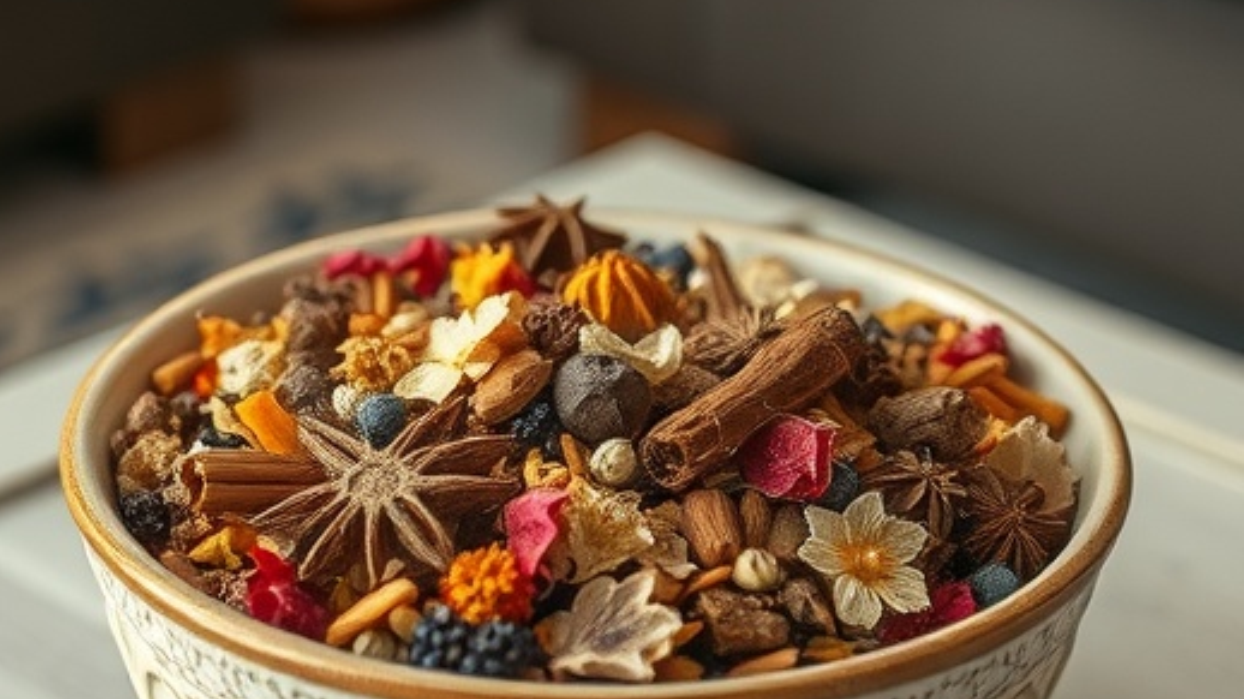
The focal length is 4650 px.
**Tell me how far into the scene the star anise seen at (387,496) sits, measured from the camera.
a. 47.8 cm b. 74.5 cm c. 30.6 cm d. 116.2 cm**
b

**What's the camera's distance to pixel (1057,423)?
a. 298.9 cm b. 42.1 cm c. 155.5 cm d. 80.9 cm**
d

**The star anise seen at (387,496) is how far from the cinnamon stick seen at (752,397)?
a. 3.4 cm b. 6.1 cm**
b

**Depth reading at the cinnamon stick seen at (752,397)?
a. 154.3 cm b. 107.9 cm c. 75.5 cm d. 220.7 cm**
c

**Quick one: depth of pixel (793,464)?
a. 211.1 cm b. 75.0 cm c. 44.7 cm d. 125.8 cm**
b

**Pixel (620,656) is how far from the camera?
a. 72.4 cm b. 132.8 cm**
a

